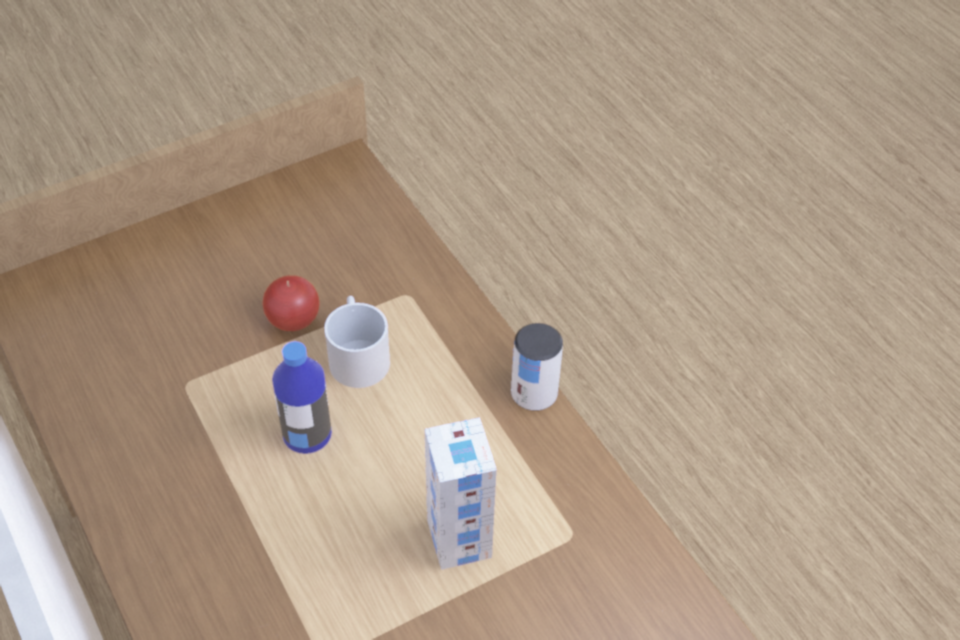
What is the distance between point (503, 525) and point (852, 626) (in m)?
0.972

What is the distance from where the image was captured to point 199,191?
6.502 feet

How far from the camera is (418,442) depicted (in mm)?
1698

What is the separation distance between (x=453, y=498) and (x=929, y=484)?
1389 millimetres

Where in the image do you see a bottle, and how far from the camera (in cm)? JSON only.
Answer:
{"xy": [301, 401], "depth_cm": 159.0}

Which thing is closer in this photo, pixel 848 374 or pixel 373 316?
pixel 373 316

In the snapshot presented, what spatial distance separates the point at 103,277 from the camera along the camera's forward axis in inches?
74.08

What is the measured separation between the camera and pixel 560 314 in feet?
8.982

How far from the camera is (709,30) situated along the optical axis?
3.403m

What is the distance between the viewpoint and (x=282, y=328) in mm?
1790

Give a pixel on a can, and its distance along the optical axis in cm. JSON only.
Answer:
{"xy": [536, 366], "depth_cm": 165.3}

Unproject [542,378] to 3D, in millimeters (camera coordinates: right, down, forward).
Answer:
(85, 80, 1675)

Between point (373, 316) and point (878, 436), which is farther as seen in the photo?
point (878, 436)

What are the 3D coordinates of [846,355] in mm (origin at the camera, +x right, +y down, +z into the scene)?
(797, 77, 2677)

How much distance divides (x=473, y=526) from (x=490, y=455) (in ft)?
0.401

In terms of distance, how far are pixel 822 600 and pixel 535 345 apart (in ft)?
3.247

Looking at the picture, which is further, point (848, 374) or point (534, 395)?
point (848, 374)

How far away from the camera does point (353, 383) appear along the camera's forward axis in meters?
1.748

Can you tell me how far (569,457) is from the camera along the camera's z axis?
1687 millimetres
